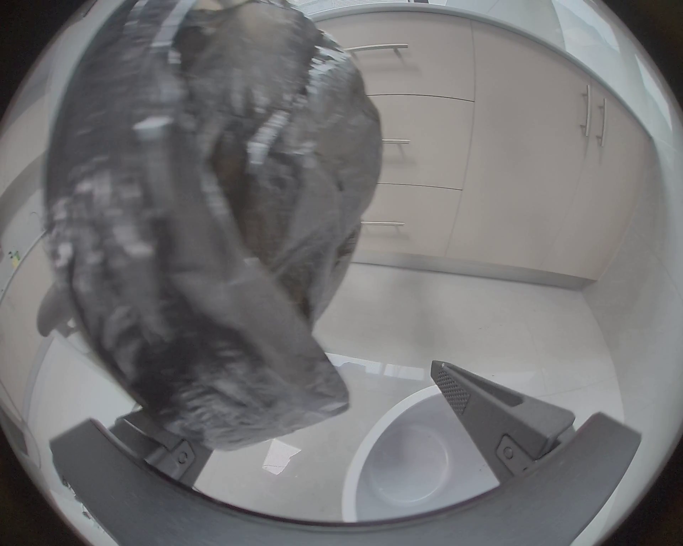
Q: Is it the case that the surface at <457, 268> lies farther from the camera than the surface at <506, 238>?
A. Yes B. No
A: A
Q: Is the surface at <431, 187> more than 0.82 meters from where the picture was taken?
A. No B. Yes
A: A
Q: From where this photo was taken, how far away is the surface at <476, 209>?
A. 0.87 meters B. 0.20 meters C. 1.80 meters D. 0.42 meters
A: D
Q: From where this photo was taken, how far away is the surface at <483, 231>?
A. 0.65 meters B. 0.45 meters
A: B
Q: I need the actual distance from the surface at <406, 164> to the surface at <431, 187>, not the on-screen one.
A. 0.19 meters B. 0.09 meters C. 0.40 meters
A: B
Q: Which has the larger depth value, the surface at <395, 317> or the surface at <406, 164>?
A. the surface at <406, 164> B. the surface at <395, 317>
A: B
